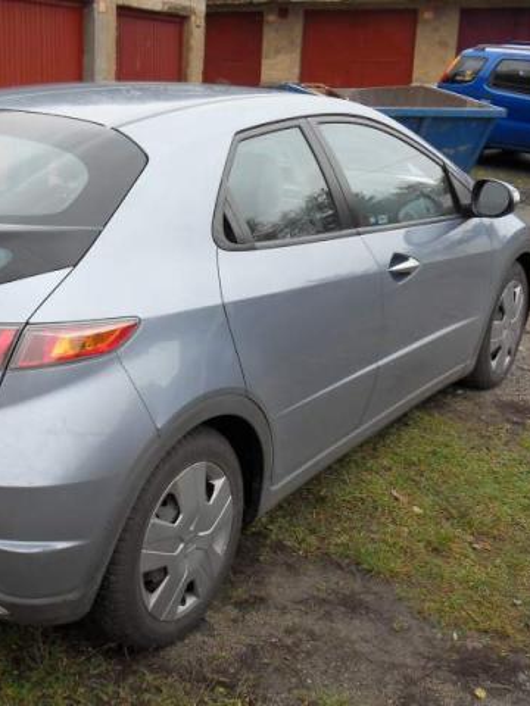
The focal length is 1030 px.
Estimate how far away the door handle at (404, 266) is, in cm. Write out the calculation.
Endpoints: (388, 265), (420, 265)
True size ~ 11.0 cm
Size in pixels = 420 - 388 = 32 px
Distance from the camera = focal length * true size / size in pixels = 1030 * 11.0 / 32 = 354.1 cm
